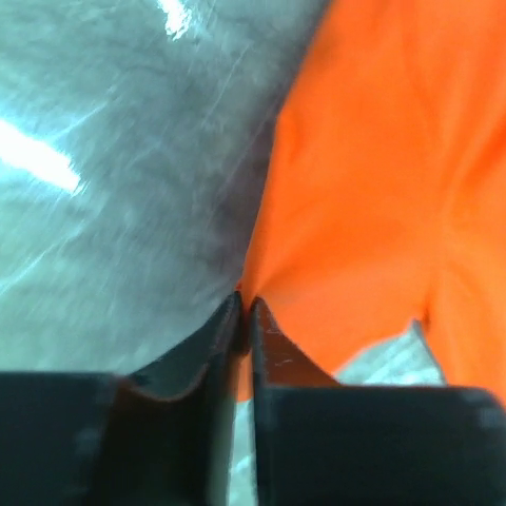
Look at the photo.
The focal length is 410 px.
- Tell me how much farther the gripper must advance to line up with the orange cloth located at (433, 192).
[a] 51 mm [b] 94 mm [c] 174 mm
- b
- Would you say the orange cloth is left or right of the gripper?
[a] right [b] left
- a
